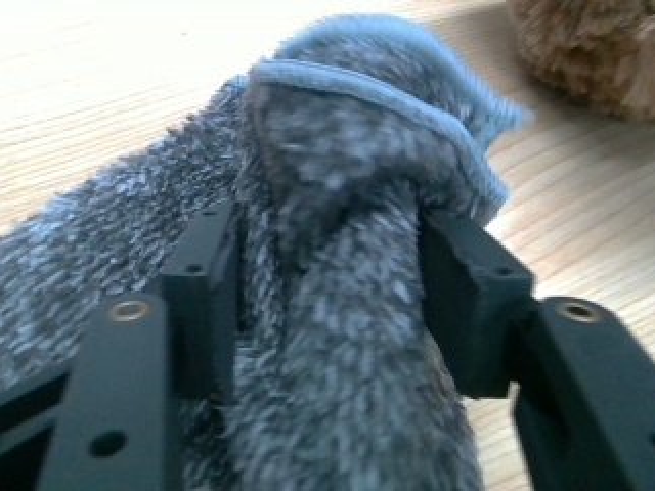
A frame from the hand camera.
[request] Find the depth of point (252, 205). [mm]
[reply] Approx. 99 mm
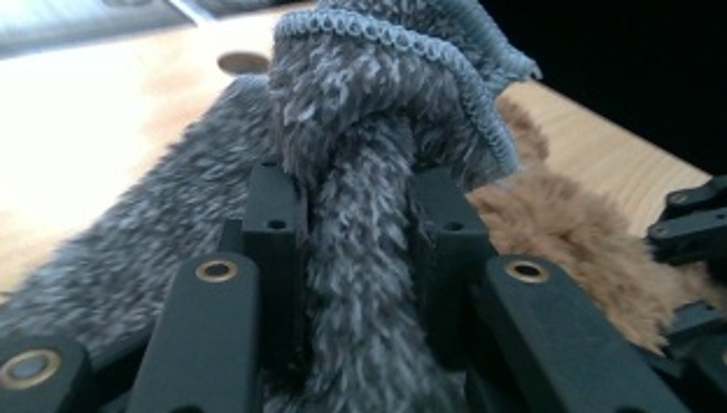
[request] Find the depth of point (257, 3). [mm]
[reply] Approx. 1982 mm
